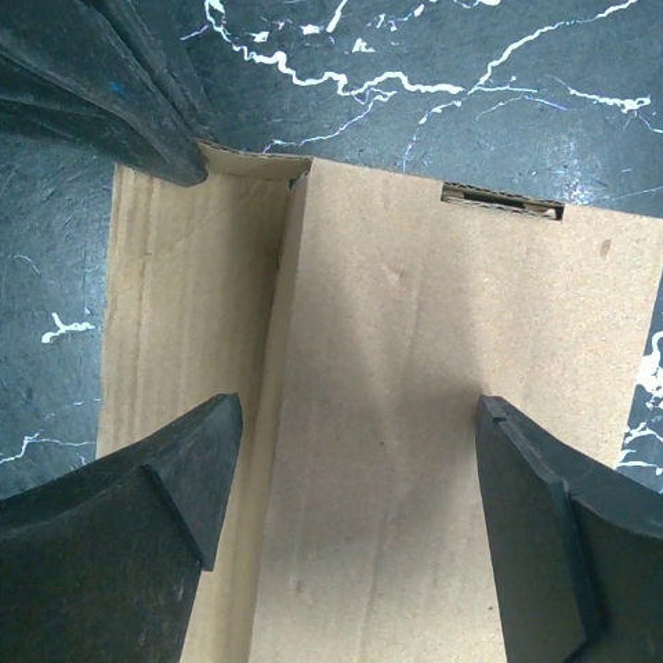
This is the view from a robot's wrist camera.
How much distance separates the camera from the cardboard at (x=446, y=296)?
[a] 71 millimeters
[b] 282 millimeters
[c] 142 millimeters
c
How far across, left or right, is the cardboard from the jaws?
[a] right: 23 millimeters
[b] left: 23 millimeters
a
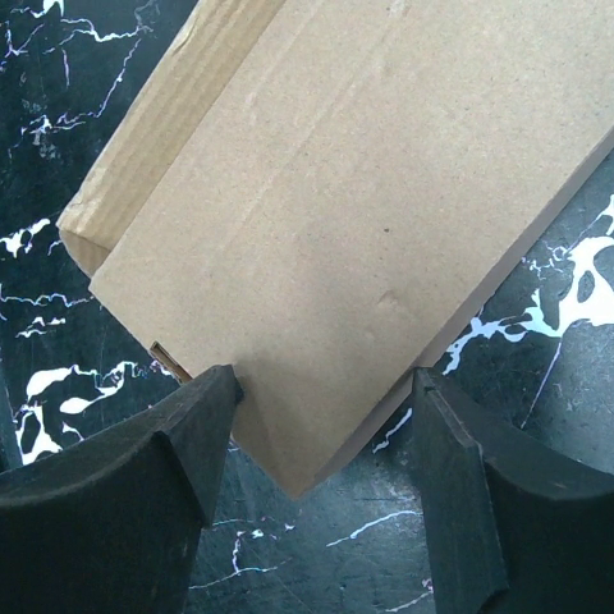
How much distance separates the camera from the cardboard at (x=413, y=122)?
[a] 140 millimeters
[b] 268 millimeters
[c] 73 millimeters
a
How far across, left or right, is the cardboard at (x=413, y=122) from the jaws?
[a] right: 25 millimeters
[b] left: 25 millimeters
a
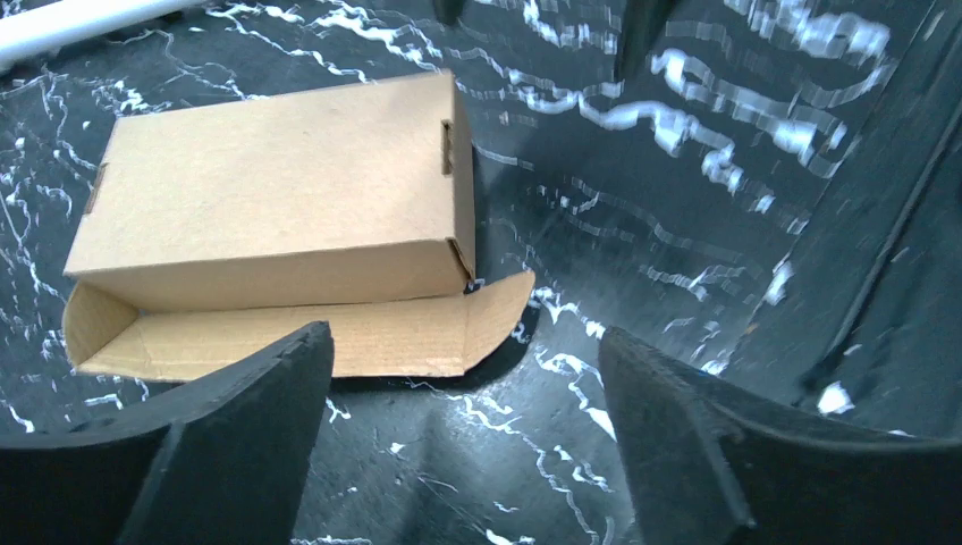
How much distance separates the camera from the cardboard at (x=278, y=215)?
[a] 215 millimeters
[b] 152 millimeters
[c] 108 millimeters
a
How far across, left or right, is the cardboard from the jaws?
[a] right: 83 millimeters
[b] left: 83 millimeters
b
